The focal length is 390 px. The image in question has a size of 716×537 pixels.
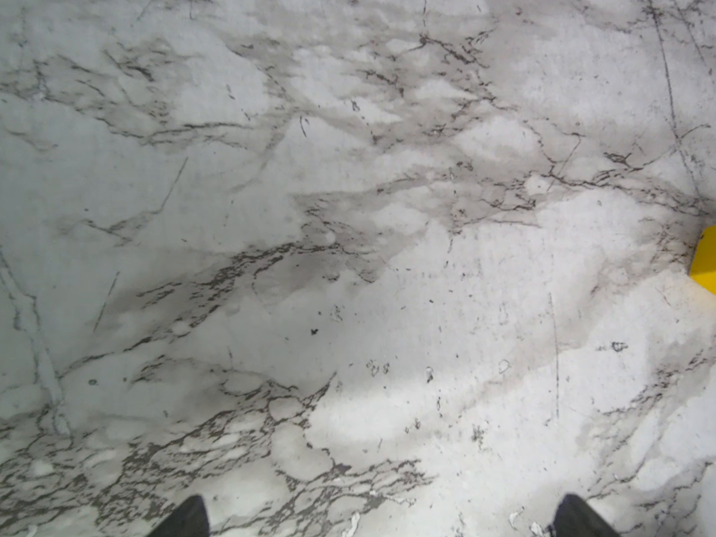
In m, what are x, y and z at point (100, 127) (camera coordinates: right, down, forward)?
(-0.097, -0.049, 0.159)

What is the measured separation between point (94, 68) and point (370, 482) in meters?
0.18

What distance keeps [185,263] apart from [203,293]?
1.3 cm

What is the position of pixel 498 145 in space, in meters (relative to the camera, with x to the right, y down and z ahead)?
(0.069, -0.055, 0.191)

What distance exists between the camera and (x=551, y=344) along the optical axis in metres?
0.18

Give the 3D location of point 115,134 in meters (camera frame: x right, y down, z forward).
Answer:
(-0.092, -0.047, 0.159)

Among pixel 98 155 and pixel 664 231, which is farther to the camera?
pixel 664 231

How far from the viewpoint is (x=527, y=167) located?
0.19 meters

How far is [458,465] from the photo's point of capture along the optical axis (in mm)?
161

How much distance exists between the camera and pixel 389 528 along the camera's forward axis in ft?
0.50

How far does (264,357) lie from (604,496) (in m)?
0.17

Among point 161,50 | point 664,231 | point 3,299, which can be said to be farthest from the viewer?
point 664,231

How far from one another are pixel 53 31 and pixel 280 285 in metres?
0.12

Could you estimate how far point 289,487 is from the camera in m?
0.15

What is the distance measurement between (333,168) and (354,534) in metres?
0.14

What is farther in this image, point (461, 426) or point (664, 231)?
point (664, 231)

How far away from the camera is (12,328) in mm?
141

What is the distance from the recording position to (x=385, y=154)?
7.06 inches

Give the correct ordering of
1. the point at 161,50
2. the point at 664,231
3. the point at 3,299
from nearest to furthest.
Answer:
the point at 3,299 → the point at 161,50 → the point at 664,231

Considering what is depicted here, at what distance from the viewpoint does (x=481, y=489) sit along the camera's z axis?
16.1cm

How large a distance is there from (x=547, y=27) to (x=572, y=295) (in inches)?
5.20

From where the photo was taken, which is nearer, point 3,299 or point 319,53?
point 3,299

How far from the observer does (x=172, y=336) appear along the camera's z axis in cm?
15.0
